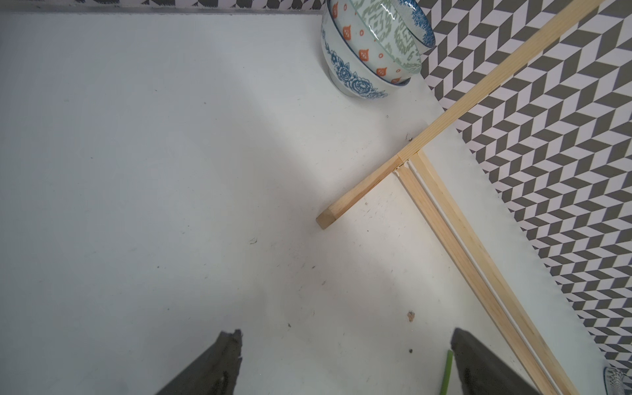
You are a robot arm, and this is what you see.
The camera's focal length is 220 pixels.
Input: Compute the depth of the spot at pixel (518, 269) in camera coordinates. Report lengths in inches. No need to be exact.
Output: Approximately 16 in.
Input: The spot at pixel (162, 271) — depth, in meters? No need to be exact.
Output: Looks like 0.14 m.
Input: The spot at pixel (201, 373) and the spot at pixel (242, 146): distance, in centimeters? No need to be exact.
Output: It's about 17 cm.
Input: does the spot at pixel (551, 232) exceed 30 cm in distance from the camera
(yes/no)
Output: Yes
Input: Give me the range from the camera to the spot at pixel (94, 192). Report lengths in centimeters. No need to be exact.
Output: The spot at pixel (94, 192) sits about 13 cm away.
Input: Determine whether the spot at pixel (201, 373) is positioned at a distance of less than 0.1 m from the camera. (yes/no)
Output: Yes
